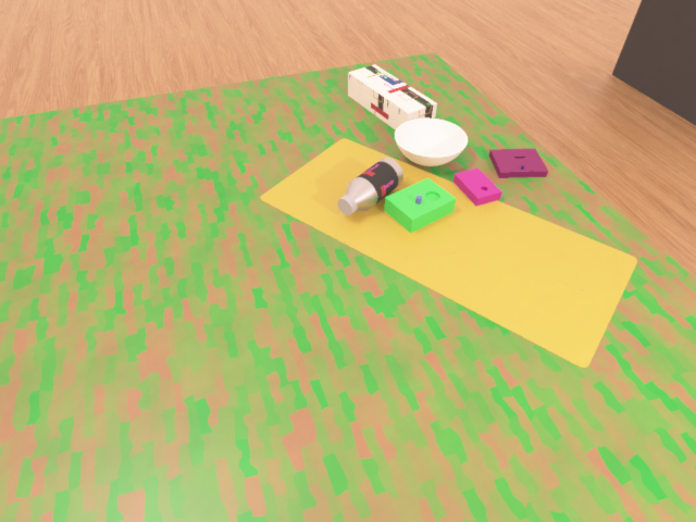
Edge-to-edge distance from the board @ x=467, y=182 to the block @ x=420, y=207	4.2 cm
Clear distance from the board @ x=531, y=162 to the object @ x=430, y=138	5.7 cm
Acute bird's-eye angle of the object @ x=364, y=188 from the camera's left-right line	51 deg
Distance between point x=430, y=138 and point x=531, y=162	19.2 cm
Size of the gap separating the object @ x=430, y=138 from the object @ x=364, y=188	5.1 cm
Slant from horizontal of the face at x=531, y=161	0 deg
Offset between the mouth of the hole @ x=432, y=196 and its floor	0.5 cm
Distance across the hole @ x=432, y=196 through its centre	2.4 cm
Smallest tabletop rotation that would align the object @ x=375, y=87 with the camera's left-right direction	57 deg
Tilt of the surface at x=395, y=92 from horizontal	0 deg
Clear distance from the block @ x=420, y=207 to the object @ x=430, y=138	4.4 cm
